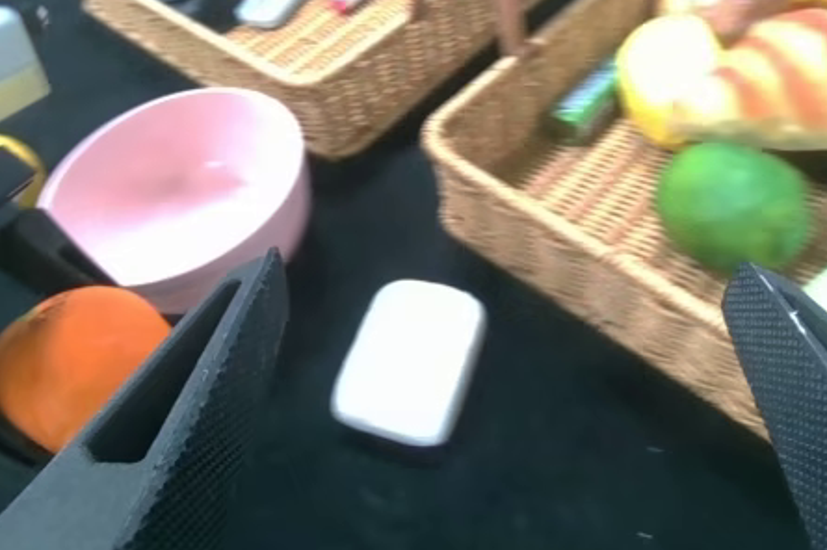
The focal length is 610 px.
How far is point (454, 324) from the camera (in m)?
0.32
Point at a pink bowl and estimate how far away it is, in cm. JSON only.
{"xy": [177, 194], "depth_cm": 39.4}
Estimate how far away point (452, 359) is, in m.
0.31
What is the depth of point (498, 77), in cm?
35.2
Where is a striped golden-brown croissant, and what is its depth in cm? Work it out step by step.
Pixel: (826, 73)
Endpoints: (823, 10), (823, 149)
Apparent size = 149 − 10 = 139 px
Actual size ≈ 6.7 cm
Distance = focal length × actual size / apparent size = 610 × 6.7 / 139 = 29.4 cm
